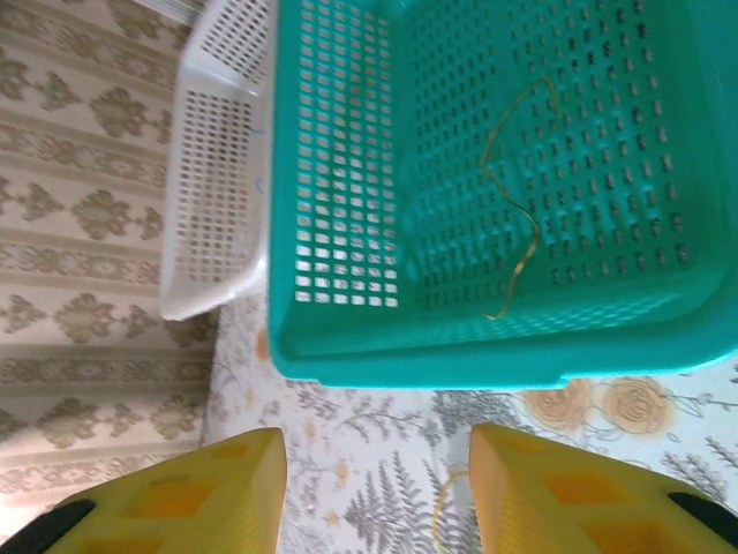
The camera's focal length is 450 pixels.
Q1. How far away does pixel 180,446 sit from the point where this was shot?
A) 245 centimeters
B) 461 centimeters
C) 130 centimeters
D) 69 centimeters
A1. D

Q2. Say whether pixel 336,447 is located less than 55 centimeters from the camera that shot this.
A) No
B) Yes
A2. B

Q3. What distance is pixel 572,111 from the camera at?
A) 51 centimeters
B) 202 centimeters
C) 26 centimeters
D) 102 centimeters
A3. C

Q4. How far back from the lens is pixel 382,413?
A) 70 centimeters
B) 50 centimeters
C) 36 centimeters
D) 25 centimeters
A4. C

Q5. What distance separates pixel 551,130 from the camera?
A) 46 centimeters
B) 80 centimeters
C) 27 centimeters
A5. C

Q6. Which is nearest the camera out of pixel 228,139 and pixel 529,387?
A) pixel 529,387
B) pixel 228,139
A6. A

